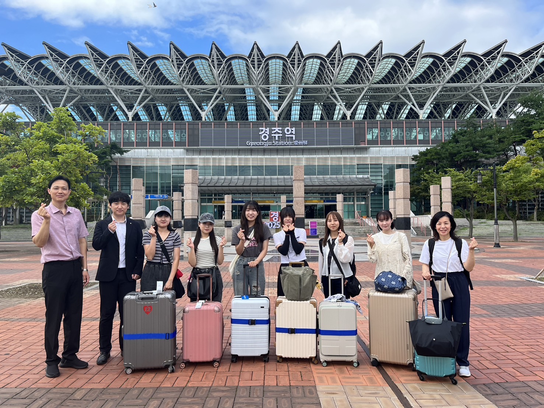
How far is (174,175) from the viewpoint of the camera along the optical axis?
1849 inches

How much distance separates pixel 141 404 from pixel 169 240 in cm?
183

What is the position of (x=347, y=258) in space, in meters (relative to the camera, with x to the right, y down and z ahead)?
(0.98, 0.71, 4.54)

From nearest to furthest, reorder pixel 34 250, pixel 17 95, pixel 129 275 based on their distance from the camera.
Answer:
pixel 129 275 < pixel 34 250 < pixel 17 95

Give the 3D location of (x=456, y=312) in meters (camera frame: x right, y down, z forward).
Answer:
(2.09, 1.23, 3.95)

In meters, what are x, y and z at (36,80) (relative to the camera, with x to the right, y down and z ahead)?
(-34.46, -18.09, 51.16)

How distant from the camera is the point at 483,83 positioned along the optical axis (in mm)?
51906

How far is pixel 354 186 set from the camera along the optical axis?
43.3 m

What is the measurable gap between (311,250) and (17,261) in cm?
1374

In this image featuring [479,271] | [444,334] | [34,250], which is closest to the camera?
[444,334]

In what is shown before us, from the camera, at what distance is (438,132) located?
48.7 metres

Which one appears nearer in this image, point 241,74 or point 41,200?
point 41,200

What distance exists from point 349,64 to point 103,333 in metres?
55.1

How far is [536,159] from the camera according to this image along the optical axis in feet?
66.4

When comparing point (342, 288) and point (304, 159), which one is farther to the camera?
point (304, 159)

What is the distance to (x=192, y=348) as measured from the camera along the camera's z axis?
416 cm

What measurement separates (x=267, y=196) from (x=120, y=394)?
1627 inches

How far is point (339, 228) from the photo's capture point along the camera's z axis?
4.71 metres

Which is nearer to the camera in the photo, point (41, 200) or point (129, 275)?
point (129, 275)

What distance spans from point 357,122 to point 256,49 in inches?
676

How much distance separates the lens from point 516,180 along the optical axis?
941 inches

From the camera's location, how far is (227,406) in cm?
329

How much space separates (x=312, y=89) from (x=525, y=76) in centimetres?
3115
